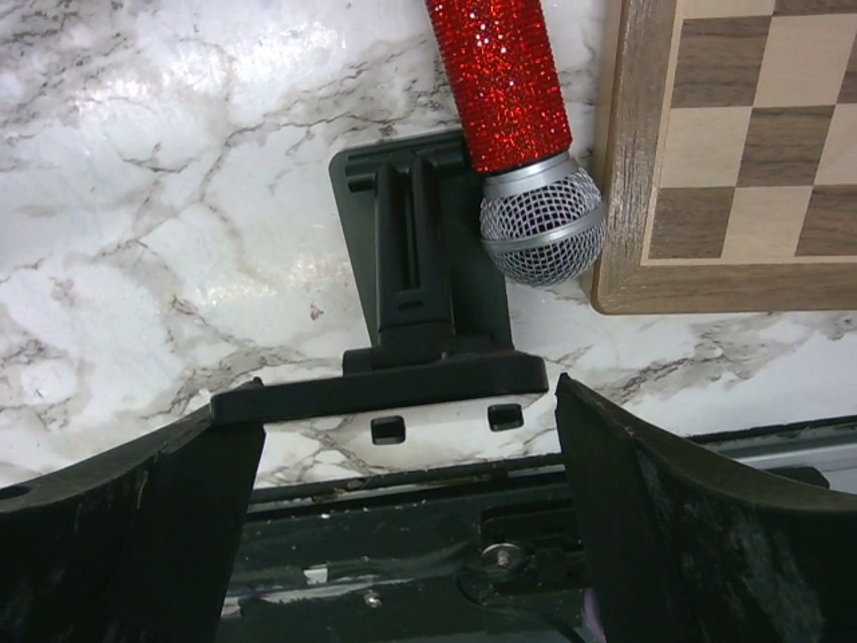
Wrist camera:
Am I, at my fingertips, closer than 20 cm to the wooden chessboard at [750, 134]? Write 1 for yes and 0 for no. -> 1
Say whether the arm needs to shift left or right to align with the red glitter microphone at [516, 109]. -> right
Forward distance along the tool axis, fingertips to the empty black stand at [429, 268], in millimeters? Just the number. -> 51
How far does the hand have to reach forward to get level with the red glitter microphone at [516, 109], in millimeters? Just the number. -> 95
